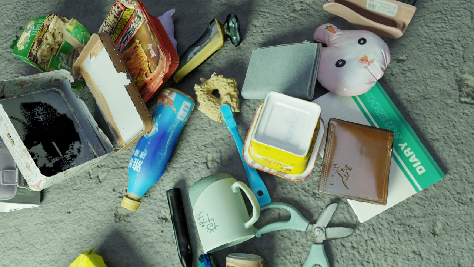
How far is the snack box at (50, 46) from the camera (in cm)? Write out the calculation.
Opposite edges: (19, 27), (76, 59)
Physical size across the line of sight ≈ 13.0 cm
Size in the image = sqrt((76 - 19)^2 + (59 - 27)^2) = 65 px
Focal length ≈ 340 px
Distance from the camera = focal length * physical size / size in the image = 340 * 13.0 / 65 = 68.0 cm
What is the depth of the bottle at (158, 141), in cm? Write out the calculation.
Opposite edges: (181, 91), (126, 209)
Physical size across the line of sight ≈ 22.8 cm
Size in the image = sqrt((181 - 126)^2 + (209 - 91)^2) = 130 px
Distance from the camera = focal length * physical size / size in the image = 340 * 22.8 / 130 = 59.6 cm
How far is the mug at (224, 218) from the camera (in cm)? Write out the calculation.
Opposite edges: (214, 174), (235, 245)
Physical size across the line of sight ≈ 11.5 cm
Size in the image = sqrt((235 - 214)^2 + (245 - 174)^2) = 74 px
Distance from the camera = focal length * physical size / size in the image = 340 * 11.5 / 74 = 52.8 cm
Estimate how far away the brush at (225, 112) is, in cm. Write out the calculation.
Opposite edges: (221, 75), (260, 206)
Physical size across the line of sight ≈ 23.6 cm
Size in the image = sqrt((260 - 221)^2 + (206 - 75)^2) = 137 px
Distance from the camera = focal length * physical size / size in the image = 340 * 23.6 / 137 = 58.6 cm
